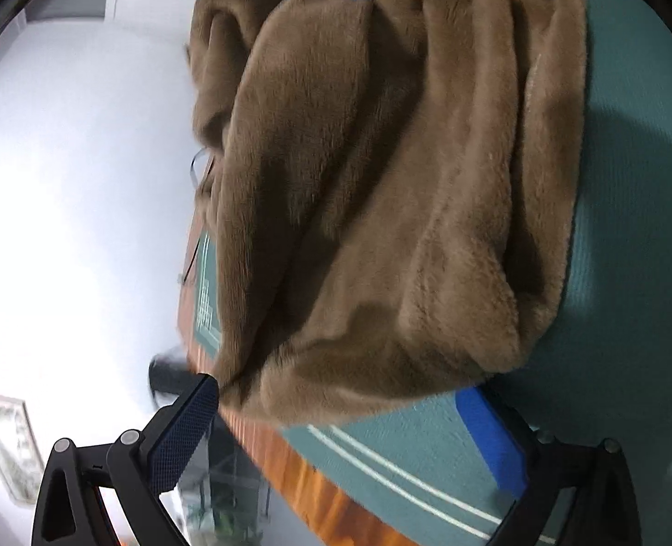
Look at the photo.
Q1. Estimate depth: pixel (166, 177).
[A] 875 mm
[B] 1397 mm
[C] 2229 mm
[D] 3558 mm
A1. [A]

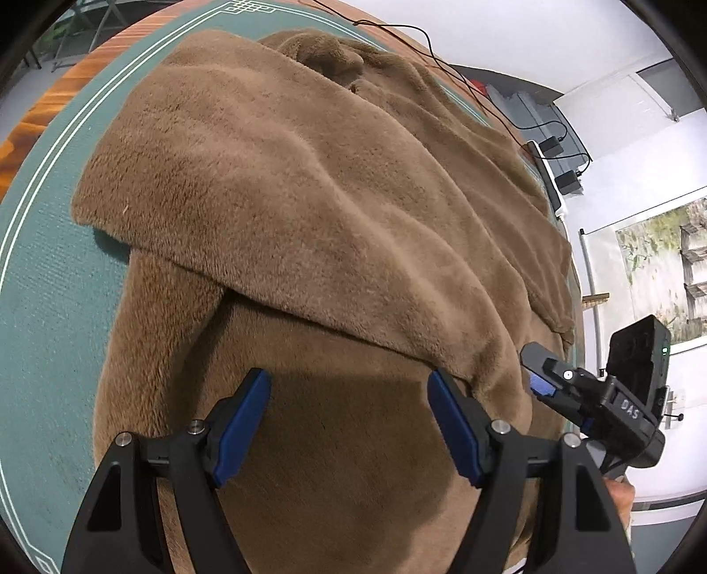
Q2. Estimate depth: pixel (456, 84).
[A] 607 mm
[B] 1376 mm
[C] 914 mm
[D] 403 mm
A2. [D]

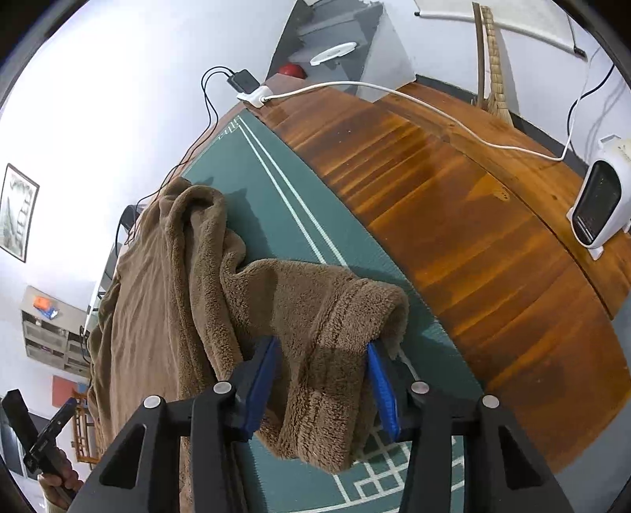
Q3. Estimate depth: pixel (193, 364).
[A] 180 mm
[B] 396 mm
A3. [A]

